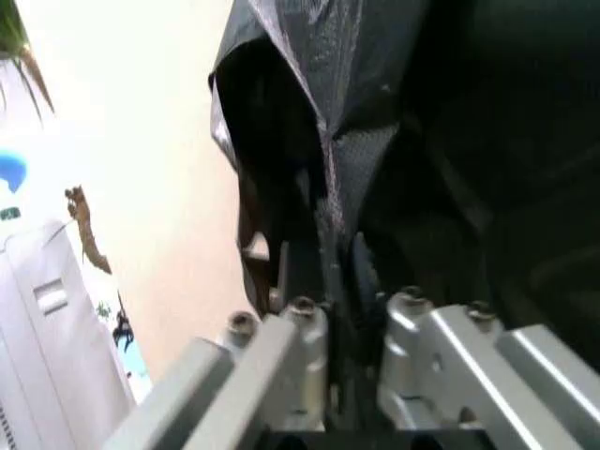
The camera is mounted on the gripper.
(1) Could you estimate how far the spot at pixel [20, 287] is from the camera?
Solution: approx. 99.6 centimetres
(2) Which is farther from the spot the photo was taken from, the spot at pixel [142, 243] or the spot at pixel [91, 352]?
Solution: the spot at pixel [91, 352]
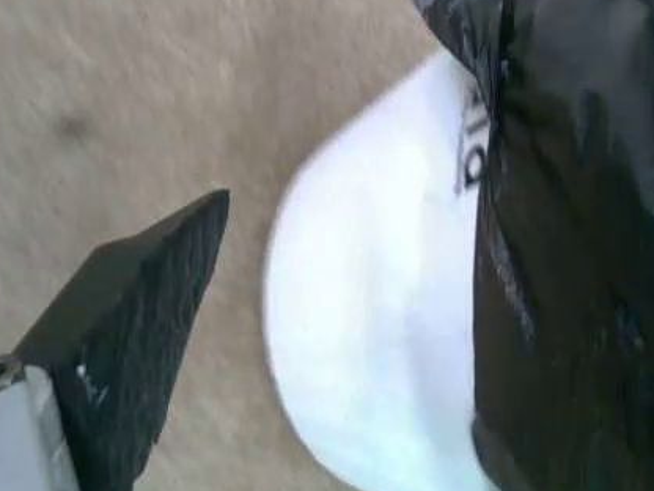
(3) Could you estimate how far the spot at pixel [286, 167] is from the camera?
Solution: approx. 37.4 centimetres
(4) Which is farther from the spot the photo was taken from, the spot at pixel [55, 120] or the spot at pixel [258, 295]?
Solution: the spot at pixel [258, 295]
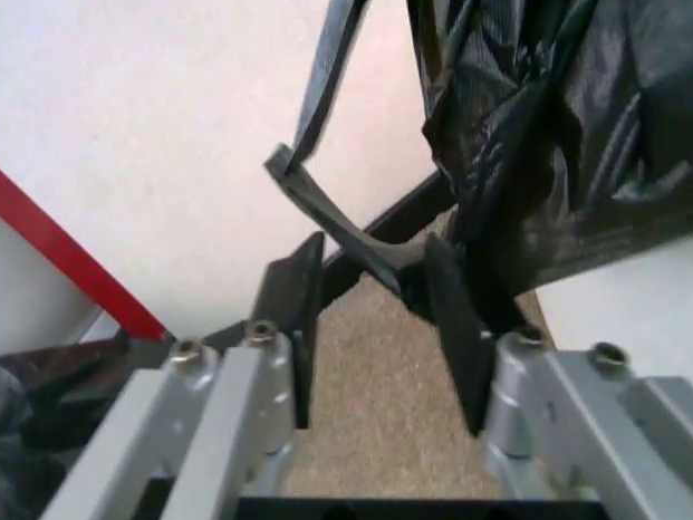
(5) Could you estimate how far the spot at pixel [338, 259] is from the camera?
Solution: approx. 51.5 centimetres
